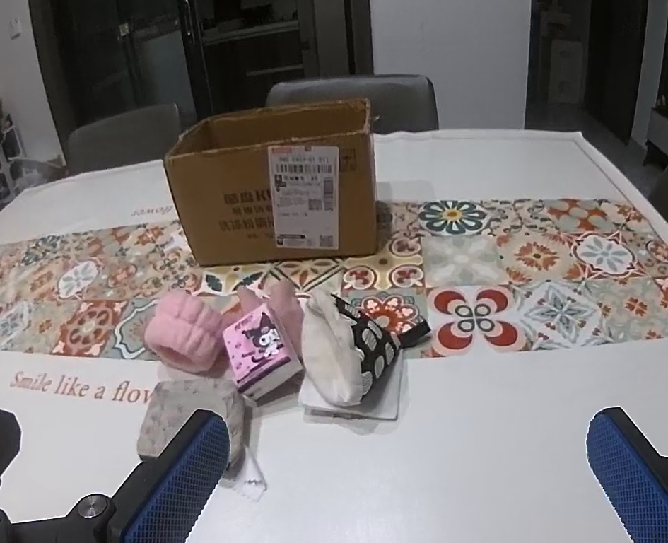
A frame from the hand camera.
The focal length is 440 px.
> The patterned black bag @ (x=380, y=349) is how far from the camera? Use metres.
0.341m
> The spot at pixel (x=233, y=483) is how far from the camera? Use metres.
0.304m
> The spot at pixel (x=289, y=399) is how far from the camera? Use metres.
0.362m
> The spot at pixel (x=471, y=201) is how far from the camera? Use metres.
0.584m
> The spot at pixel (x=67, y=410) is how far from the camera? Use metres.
0.380m
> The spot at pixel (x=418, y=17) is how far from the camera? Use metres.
1.354m
